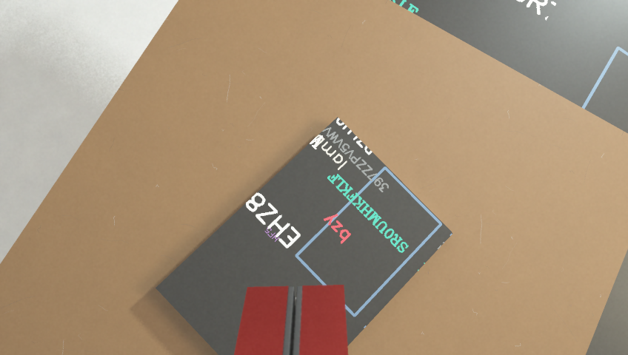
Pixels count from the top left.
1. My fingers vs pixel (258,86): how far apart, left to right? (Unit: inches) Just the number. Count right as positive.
-1.6
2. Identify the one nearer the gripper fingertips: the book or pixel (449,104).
book
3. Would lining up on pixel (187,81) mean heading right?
no
